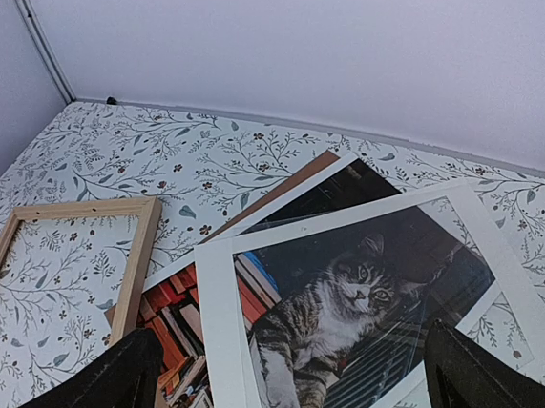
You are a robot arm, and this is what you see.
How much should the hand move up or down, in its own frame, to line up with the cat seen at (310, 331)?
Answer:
down 19.7 cm
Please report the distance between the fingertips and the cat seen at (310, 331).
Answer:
about 25.8 cm
